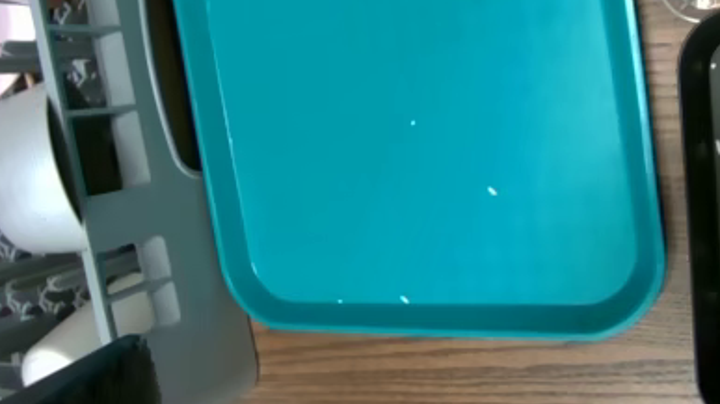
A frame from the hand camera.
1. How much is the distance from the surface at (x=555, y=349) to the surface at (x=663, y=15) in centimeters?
18.8 cm
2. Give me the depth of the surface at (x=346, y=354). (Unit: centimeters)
42.5 cm
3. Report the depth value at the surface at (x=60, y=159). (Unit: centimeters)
37.7 cm
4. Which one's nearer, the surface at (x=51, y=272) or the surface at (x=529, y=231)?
The surface at (x=529, y=231)
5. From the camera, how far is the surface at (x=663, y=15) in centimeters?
26.3 cm
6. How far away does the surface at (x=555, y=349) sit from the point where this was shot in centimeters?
33.5 cm
